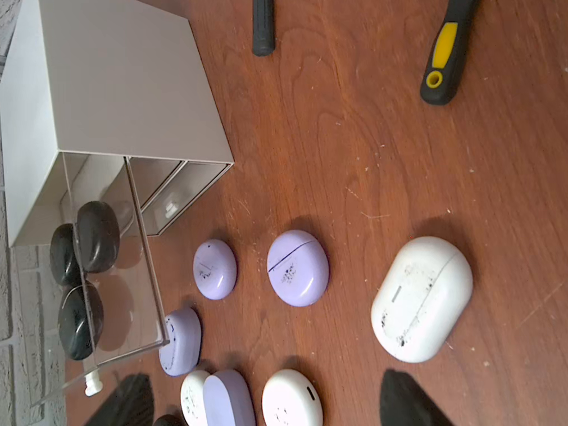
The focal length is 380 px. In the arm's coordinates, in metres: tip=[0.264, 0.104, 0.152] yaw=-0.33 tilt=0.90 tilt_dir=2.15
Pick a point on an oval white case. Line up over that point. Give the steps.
Oval white case: at (421, 298)
Spot straight below the gripper: (454, 301)
Offset right in the picture ≈ -0.014 m
Offset up in the picture ≈ 0.000 m
Picture right, in the arm's axes = (cos(yaw), sin(yaw)) = (cos(-0.33), sin(-0.33)) = (0.946, -0.324)
Picture up, in the arm's axes = (-sin(yaw), cos(yaw)) = (0.324, 0.946)
Move = offset right × picture right + offset up × picture up = -0.014 × (0.946, -0.324) + 0.000 × (0.324, 0.946) = (-0.013, 0.005) m
Goal = tip + move = (0.264, 0.104) + (-0.013, 0.005) = (0.251, 0.109) m
Length of the move = √((-0.013)² + 0.005²) = 0.014 m
Lined up already (within 0.02 m)? 0.014 < 0.02, so yes
